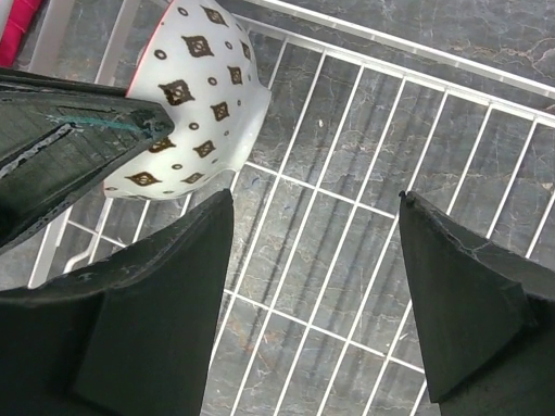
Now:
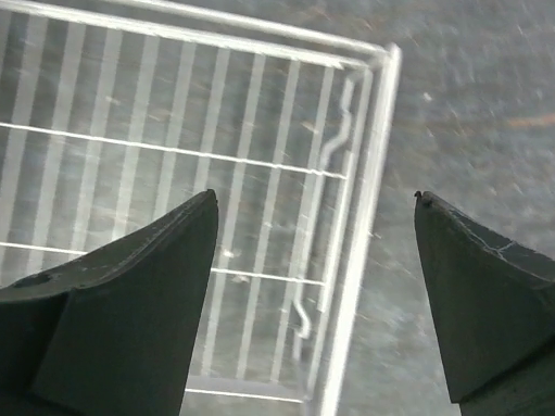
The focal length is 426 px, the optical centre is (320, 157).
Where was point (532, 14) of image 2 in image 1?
out of view
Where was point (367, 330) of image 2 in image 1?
out of view
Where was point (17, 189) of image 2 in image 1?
hidden
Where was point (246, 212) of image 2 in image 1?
hidden
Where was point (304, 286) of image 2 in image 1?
hidden
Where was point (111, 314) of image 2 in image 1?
on the gripper
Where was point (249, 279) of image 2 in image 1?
hidden
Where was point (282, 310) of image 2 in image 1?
hidden
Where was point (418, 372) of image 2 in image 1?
out of view
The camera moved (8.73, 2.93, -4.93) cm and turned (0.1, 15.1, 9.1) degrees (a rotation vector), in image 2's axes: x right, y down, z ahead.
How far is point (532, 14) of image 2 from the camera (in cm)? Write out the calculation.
Same point in image 1: out of view, so can't triangulate
Depth by eye ≈ 39.0 cm
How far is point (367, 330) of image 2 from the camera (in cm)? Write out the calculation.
Same point in image 1: out of view, so can't triangulate
Depth by eye ≈ 38.0 cm
